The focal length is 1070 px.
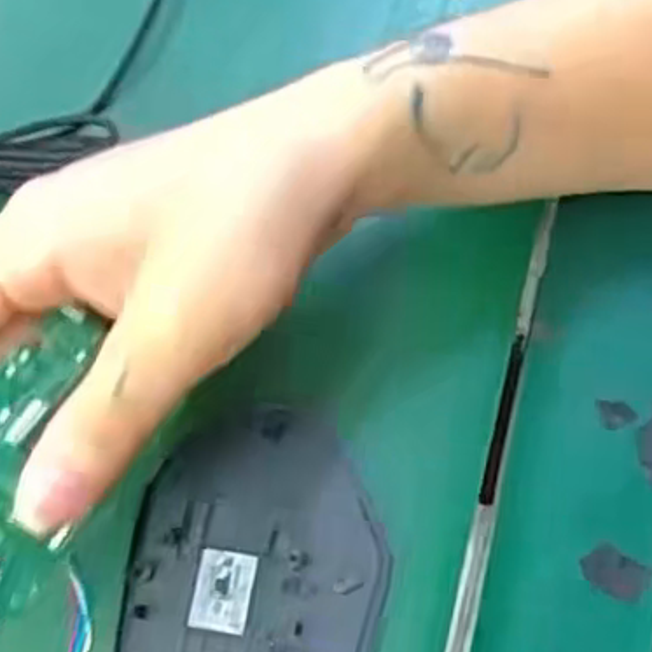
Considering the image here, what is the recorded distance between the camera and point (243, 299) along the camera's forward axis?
0.268 meters

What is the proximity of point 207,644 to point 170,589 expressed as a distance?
0.060ft

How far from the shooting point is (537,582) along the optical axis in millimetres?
316

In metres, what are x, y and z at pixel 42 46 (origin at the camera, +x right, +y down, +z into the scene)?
(-0.131, -0.130, 0.492)

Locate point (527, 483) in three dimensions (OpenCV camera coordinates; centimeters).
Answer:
(6.0, 4.6, 32.6)

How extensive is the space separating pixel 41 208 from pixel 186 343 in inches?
2.08

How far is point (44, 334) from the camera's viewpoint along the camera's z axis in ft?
0.961

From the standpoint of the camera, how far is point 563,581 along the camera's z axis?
316 mm

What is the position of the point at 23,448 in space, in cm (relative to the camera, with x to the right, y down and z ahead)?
(-7.6, 3.0, 28.3)

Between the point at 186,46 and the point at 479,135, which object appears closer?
the point at 479,135

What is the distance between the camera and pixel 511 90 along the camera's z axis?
0.285 m

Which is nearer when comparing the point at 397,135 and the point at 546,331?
the point at 397,135

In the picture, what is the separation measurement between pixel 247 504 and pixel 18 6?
27.3 centimetres

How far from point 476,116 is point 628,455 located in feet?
0.380

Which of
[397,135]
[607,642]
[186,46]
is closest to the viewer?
[397,135]

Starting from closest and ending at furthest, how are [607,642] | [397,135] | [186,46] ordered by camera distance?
[397,135]
[607,642]
[186,46]

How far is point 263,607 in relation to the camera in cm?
32.0

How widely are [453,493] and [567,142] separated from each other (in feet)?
0.414

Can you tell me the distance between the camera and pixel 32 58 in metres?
0.494

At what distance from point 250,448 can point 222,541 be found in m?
0.028

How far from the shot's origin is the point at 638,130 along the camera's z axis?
0.988 ft

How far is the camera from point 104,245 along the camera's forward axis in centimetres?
26.7

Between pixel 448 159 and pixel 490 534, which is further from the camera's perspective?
pixel 490 534
